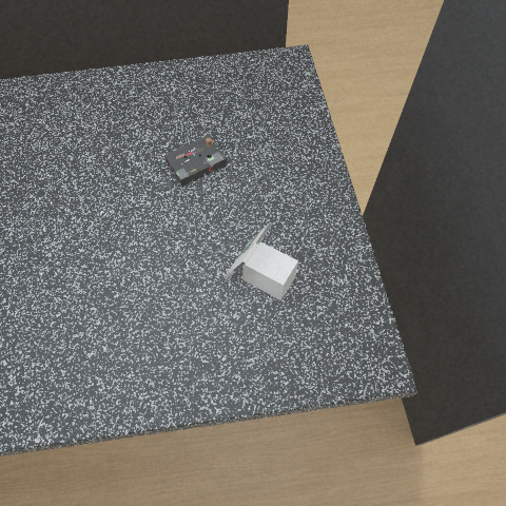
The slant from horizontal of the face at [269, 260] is 0°.
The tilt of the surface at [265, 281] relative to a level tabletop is 89°.
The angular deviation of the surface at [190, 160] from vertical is 88°.
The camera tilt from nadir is 29°.
